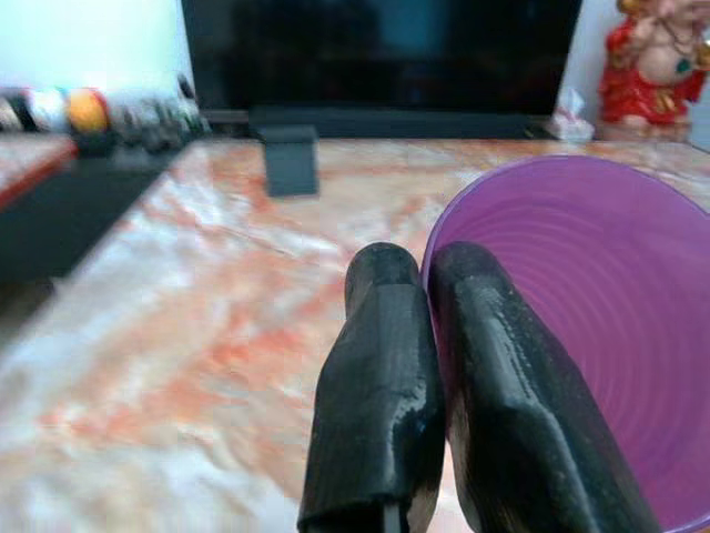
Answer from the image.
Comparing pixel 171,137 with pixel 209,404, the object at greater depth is pixel 171,137.
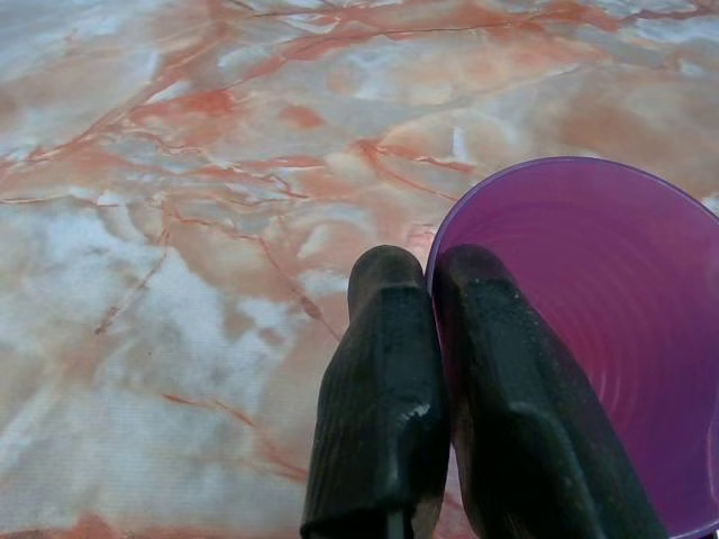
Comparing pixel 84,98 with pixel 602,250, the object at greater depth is pixel 84,98.
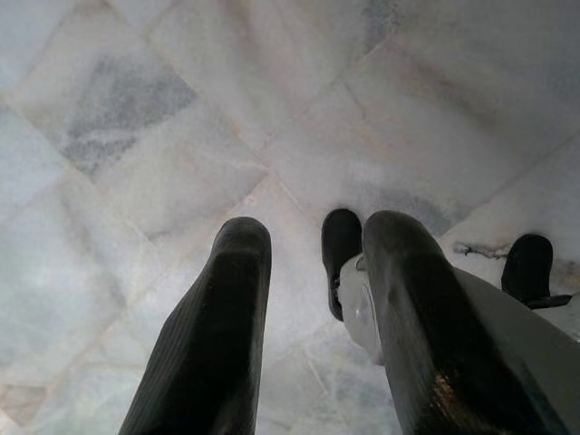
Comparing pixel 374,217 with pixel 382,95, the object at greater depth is pixel 382,95.
